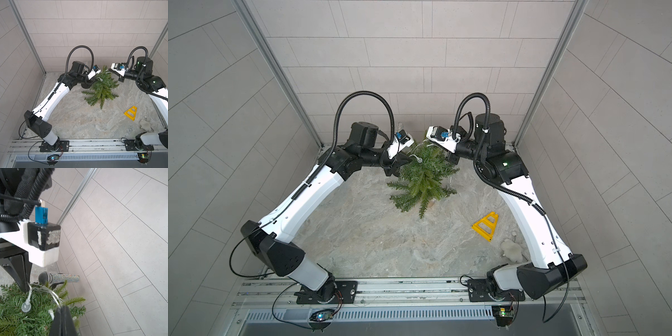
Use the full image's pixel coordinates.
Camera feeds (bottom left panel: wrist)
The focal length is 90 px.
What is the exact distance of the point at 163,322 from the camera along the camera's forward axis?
40.6cm

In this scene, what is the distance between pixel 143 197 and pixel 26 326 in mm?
600

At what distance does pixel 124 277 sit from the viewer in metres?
0.490

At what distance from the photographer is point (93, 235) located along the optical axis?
24.32 inches

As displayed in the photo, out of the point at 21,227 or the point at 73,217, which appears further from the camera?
the point at 73,217

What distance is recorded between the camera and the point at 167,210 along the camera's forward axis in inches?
17.17

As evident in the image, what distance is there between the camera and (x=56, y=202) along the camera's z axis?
2.303 ft

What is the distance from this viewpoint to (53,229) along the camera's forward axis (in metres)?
0.104

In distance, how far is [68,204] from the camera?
0.758 m

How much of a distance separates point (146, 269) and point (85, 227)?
1.287 ft

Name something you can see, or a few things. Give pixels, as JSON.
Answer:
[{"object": "black stand", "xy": [54, 285]}]

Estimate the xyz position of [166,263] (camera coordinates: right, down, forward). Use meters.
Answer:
(0.289, 0.041, 0.418)

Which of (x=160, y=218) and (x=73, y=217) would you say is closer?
(x=160, y=218)

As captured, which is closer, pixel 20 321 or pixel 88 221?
pixel 20 321

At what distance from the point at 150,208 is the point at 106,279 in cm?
34.3

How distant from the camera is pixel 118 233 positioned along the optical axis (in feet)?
1.738

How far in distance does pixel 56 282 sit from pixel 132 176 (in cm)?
57.9

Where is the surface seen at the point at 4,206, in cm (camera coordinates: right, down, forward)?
(-12.2, -6.6, 12.4)
